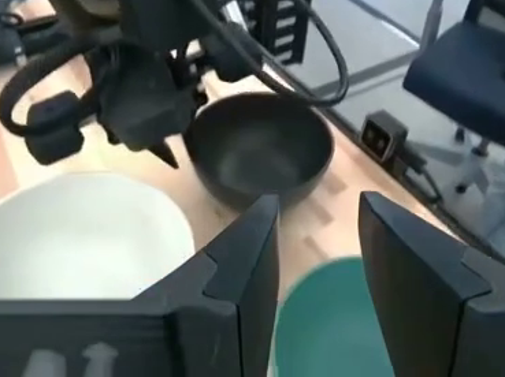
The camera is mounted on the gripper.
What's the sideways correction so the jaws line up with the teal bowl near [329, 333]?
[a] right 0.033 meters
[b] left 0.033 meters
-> a
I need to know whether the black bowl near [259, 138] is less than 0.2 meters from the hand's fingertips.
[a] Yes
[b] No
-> b
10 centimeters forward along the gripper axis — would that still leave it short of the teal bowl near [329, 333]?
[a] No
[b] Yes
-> b
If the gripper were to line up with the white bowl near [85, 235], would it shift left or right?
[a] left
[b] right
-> a
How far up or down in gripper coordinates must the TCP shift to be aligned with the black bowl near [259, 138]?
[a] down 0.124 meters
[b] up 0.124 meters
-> a
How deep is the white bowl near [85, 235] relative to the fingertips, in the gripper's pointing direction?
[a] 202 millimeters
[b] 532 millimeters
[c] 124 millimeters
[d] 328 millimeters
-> a
